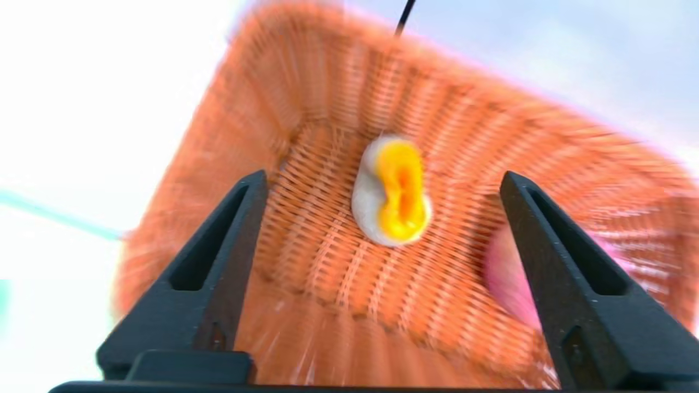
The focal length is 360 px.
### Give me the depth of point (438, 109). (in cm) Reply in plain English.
22.6 cm.

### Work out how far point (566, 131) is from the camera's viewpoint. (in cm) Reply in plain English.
I'd say 20.8 cm.

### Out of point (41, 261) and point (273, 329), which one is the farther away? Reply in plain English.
Point (41, 261) is farther.

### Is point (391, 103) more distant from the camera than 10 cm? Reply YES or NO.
YES

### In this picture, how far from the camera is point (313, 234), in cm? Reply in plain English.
That's 25.4 cm.

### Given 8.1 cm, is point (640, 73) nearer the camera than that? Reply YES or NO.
NO

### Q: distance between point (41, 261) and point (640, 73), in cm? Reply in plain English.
My estimate is 36.8 cm.

